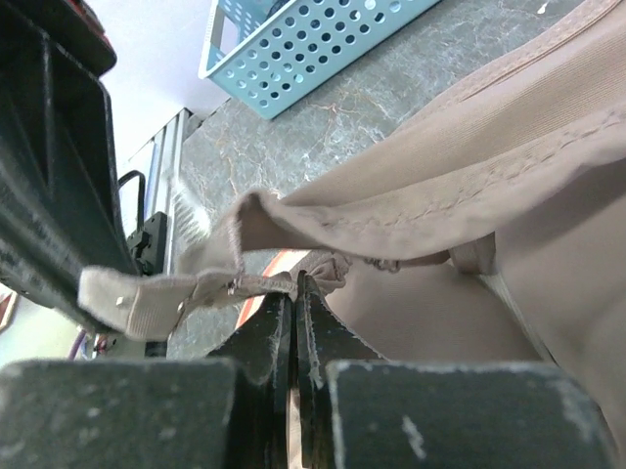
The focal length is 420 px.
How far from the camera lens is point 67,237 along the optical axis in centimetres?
9.5

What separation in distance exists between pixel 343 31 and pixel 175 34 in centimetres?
29.7

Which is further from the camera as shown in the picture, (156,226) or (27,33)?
(156,226)

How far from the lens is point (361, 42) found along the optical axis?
14.79 inches

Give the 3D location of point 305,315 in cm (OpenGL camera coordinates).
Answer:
(-0.2, -2.0, -10.4)

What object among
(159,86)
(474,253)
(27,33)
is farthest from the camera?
(159,86)

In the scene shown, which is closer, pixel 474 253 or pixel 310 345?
pixel 310 345

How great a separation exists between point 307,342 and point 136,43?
23.36 inches

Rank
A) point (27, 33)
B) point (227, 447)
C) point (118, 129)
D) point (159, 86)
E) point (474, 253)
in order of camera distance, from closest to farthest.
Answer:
point (227, 447)
point (27, 33)
point (474, 253)
point (159, 86)
point (118, 129)

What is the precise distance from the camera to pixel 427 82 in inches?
12.49

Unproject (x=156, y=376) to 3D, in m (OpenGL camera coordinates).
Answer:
(-0.012, -0.011, -0.033)

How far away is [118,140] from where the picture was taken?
66.0 cm

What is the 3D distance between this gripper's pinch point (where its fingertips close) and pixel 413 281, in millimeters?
92

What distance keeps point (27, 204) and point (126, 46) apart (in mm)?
560

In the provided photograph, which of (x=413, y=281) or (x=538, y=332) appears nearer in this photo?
(x=538, y=332)

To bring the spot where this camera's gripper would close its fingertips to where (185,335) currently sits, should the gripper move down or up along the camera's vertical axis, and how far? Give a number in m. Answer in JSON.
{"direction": "down", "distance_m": 0.070}

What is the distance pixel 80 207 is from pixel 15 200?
2.1 centimetres

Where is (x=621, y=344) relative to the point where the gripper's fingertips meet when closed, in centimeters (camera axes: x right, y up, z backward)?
(11.9, -2.3, -0.7)

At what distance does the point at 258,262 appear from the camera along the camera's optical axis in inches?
13.25

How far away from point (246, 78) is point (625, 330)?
1.136 ft

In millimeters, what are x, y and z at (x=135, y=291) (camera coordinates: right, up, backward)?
(-43, -14, -101)

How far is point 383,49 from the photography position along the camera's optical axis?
373 millimetres

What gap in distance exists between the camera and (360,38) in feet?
1.221

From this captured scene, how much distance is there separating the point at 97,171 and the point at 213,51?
13.35 inches

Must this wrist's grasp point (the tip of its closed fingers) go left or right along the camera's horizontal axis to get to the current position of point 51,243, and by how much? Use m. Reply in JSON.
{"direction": "left", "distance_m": 0.053}

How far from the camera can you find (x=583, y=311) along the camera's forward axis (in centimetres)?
16.8

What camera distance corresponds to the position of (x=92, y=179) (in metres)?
0.124
